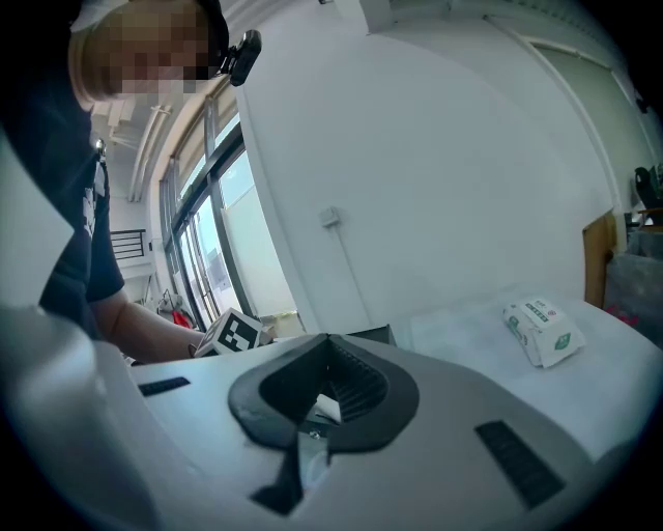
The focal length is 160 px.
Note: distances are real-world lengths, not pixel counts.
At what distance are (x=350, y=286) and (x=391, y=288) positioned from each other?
0.192m

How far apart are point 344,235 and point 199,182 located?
2.194 m

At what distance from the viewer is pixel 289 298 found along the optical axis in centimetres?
129.9

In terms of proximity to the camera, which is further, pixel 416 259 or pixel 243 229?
pixel 243 229

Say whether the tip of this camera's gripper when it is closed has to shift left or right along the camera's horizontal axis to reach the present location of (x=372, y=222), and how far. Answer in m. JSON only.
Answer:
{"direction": "right", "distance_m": 0.191}

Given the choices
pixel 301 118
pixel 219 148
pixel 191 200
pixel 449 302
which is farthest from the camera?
pixel 191 200

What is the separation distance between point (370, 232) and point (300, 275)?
1.421 feet

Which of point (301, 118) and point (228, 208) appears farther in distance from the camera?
point (228, 208)

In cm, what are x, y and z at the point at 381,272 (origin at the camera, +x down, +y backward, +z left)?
(5.0, -69.3, -22.9)

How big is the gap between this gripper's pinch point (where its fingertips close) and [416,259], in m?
0.646

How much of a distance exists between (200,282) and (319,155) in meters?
2.383

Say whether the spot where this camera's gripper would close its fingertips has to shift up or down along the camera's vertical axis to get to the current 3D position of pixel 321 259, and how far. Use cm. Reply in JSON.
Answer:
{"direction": "up", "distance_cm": 6.1}

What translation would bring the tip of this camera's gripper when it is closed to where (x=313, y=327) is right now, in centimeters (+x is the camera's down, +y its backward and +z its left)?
(32.6, -75.0, 9.7)

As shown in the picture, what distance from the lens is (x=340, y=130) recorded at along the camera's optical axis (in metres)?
0.662

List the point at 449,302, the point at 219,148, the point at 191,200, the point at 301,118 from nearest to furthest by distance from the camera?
the point at 449,302 < the point at 301,118 < the point at 219,148 < the point at 191,200

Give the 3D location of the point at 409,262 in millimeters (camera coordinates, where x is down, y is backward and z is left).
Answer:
(7, -641, -341)

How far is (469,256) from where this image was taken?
0.538 meters

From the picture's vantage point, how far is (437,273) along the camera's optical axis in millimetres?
600

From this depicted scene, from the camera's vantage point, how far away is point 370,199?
66.8cm

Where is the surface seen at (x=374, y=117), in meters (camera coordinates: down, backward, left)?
(-0.703, -0.592, -0.211)

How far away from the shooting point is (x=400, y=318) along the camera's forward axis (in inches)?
26.92

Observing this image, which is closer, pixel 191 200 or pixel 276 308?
pixel 276 308

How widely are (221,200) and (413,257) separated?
202.6cm

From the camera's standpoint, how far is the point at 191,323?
6.569 ft

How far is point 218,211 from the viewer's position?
5.004ft

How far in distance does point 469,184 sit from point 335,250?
0.688 m

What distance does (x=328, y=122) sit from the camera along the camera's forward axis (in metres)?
0.675
